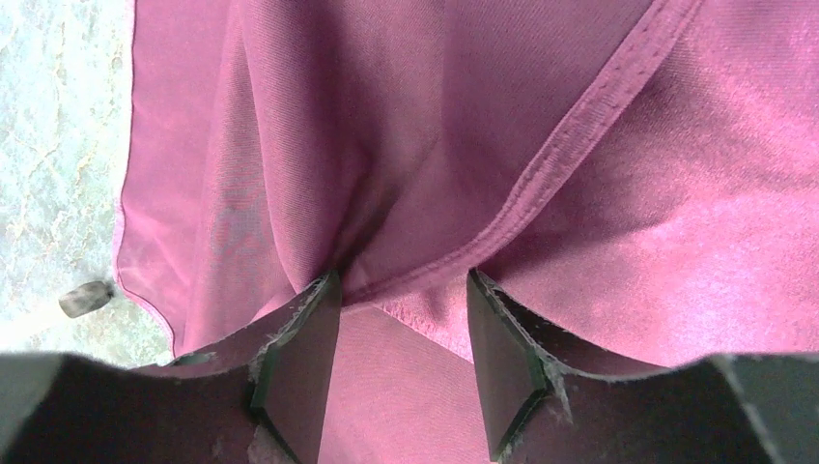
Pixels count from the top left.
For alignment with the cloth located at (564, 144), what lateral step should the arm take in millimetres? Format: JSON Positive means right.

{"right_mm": 43}

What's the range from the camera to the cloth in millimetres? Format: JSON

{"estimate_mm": 111}

